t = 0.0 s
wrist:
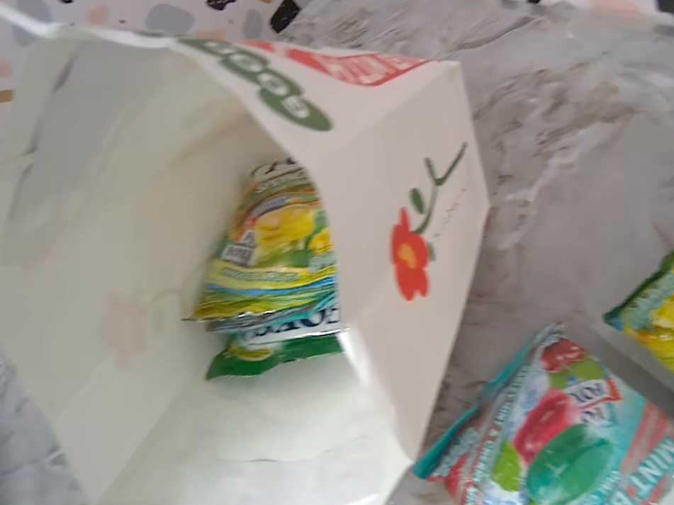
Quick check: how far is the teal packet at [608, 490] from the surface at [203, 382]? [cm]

25.8

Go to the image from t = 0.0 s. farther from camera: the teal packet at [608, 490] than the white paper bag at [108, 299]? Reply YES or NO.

NO

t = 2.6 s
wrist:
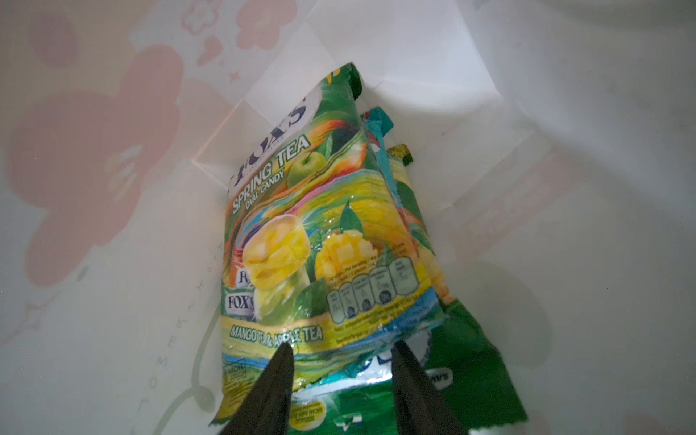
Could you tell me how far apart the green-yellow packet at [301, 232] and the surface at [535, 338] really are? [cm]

13.7

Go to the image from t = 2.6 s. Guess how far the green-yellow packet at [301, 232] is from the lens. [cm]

12.8

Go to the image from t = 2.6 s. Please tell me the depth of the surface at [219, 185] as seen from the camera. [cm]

20.4

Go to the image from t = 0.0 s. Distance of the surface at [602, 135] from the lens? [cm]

37.4

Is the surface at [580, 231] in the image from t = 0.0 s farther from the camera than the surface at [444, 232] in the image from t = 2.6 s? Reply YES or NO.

YES

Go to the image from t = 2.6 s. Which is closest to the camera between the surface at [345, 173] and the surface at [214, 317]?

surface at [345, 173]

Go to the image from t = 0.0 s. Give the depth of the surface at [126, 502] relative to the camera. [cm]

26.0

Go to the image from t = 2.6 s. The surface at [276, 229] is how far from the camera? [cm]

13.9

